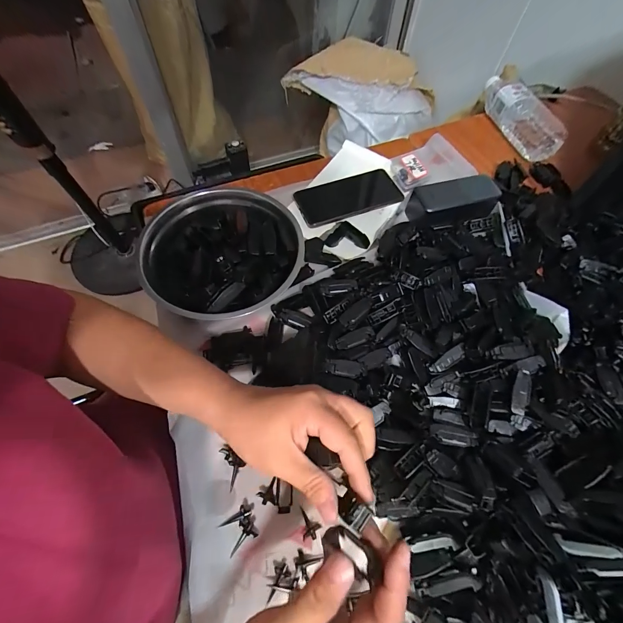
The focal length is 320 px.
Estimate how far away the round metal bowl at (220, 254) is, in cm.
43.0
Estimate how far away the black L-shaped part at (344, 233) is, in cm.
48.3
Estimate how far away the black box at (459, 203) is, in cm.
48.5
